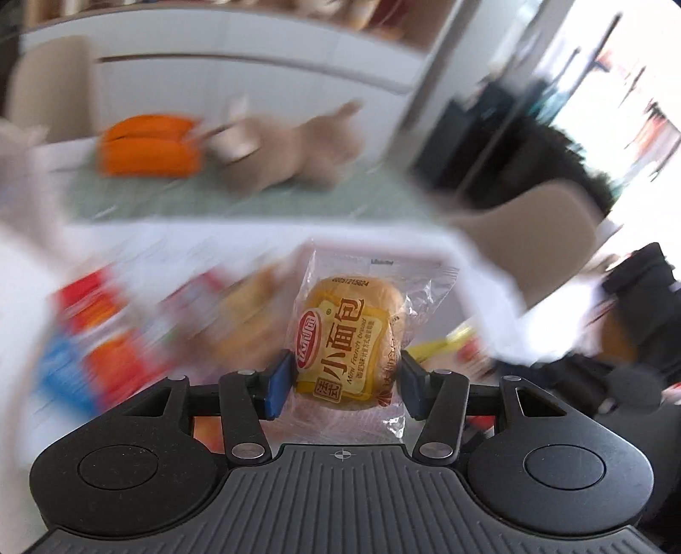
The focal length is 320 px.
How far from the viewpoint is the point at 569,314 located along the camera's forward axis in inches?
78.81

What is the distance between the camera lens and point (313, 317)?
136 millimetres

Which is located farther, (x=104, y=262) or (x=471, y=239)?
(x=471, y=239)

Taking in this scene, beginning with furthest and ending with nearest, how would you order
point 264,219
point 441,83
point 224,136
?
point 441,83, point 264,219, point 224,136

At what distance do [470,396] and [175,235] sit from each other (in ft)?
1.210

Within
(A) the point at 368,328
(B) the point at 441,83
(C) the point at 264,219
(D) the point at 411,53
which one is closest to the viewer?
(A) the point at 368,328

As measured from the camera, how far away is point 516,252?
1.010m

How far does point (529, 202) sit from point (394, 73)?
29.44 inches

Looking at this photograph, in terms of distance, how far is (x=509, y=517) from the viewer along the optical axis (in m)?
0.038

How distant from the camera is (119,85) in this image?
770mm

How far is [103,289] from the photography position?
245 millimetres

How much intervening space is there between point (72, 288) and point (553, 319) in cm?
244.1

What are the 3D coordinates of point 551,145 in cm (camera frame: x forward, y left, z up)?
(160.2, -138.2, 88.4)

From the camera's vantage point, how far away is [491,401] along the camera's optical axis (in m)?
0.086

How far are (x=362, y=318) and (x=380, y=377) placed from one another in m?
0.025

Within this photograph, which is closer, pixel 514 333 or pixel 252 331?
pixel 252 331

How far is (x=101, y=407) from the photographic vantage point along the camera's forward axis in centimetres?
20.2

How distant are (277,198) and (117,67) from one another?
38.02 inches

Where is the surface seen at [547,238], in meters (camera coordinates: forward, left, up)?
(0.902, -0.701, 0.147)

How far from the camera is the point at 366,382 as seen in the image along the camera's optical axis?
0.124m

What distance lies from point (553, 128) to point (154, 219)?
7.389 feet

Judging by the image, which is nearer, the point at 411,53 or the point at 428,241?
the point at 428,241

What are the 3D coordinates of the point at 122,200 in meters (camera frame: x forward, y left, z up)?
(0.352, 0.298, 0.110)
